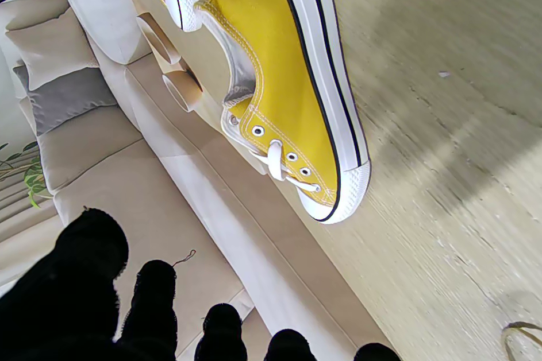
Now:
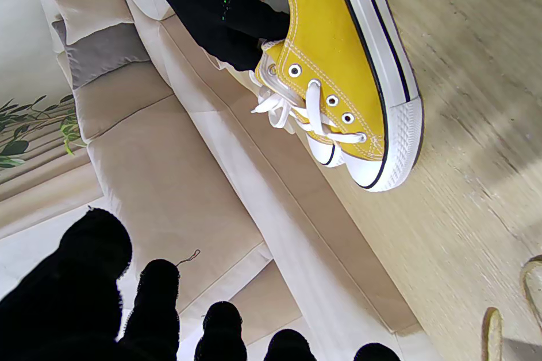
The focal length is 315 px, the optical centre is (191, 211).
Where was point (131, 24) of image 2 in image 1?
[97, 68]
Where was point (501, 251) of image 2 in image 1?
[480, 311]
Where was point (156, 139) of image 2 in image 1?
[126, 186]
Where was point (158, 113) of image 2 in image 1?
[128, 159]
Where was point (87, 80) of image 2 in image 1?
[51, 126]
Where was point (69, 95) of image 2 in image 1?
[33, 142]
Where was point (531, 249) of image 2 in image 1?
[510, 315]
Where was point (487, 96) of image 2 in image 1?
[455, 173]
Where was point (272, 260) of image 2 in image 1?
[253, 309]
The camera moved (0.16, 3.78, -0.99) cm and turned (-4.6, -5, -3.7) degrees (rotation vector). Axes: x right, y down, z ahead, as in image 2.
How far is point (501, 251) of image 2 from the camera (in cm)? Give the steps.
Same point in image 1: (480, 311)
Lens distortion: too large to triangulate
Estimated depth ≈ 20.7 cm
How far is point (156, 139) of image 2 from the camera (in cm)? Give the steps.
Same point in image 1: (126, 186)
Lens distortion: small
Corrected for the turn = (126, 186) rotated by (4.6, 5, 3.7) degrees = (156, 158)
Disparity in y = 158 − 139 = 19 px
Pixels from centre = 158 − 211 = -53 px
Depth = (focal length × move down − pixels from centre × move ahead) ÷ disparity = (315 × 3.78 − (-53) × (-0.99)) ÷ 19 = (1190.7 − 52.47) ÷ 19 = 1138.23 ÷ 19 = 59.9 cm
